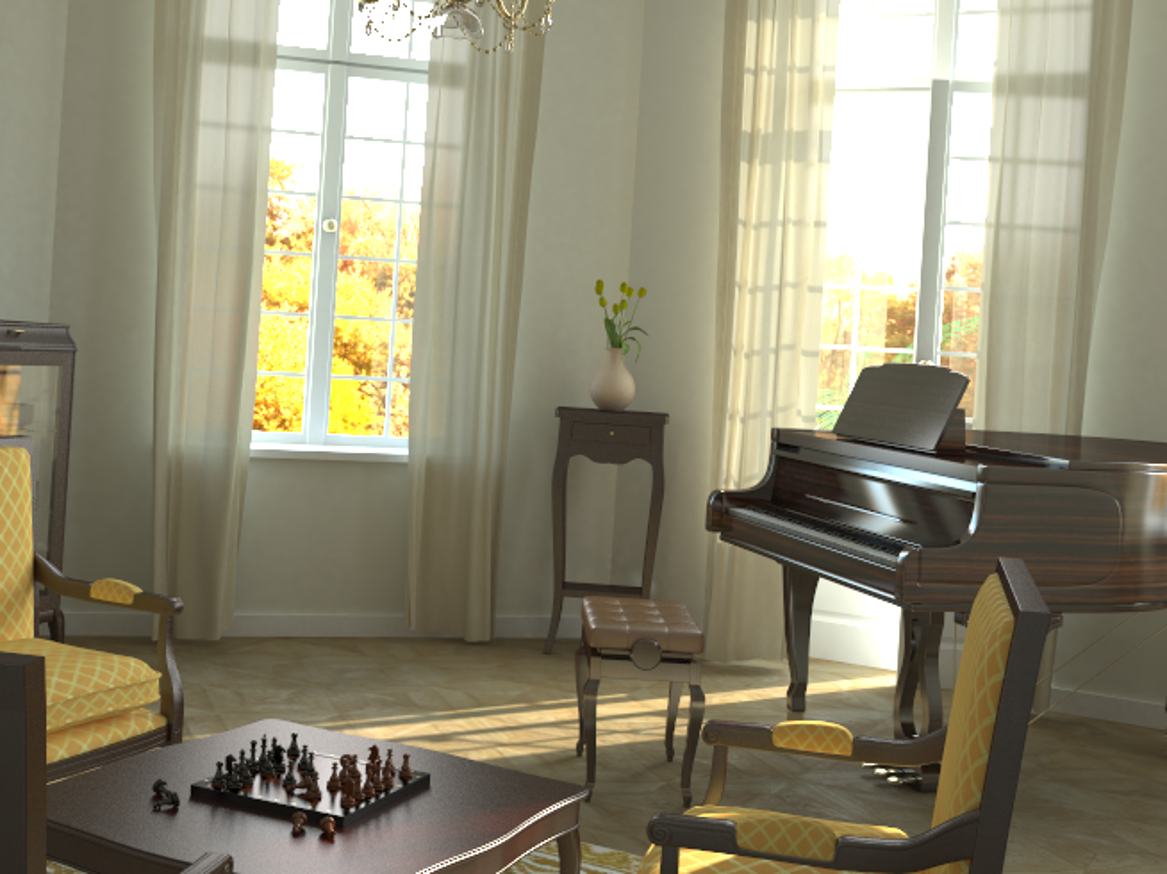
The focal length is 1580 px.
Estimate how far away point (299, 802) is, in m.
3.287
